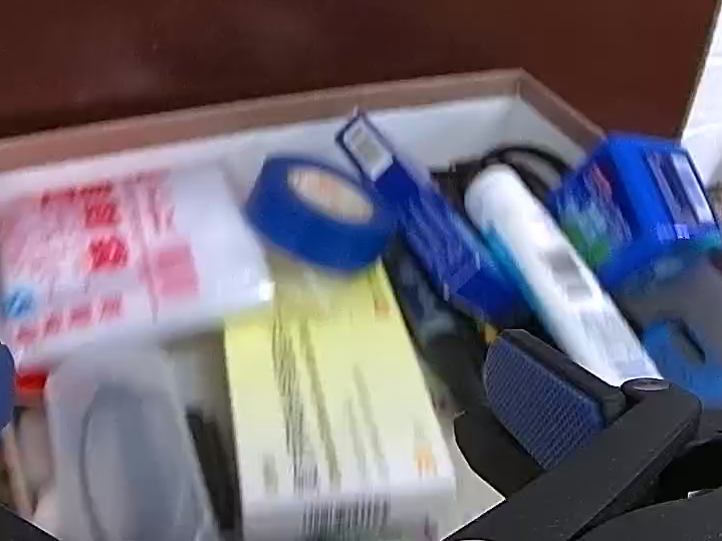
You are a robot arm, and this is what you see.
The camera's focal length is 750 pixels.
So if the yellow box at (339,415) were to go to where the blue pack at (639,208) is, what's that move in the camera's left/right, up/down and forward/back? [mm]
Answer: Right by 126 mm, up by 62 mm, forward by 42 mm
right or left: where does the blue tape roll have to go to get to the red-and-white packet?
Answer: Left
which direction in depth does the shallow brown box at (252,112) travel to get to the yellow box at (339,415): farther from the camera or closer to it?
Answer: Closer
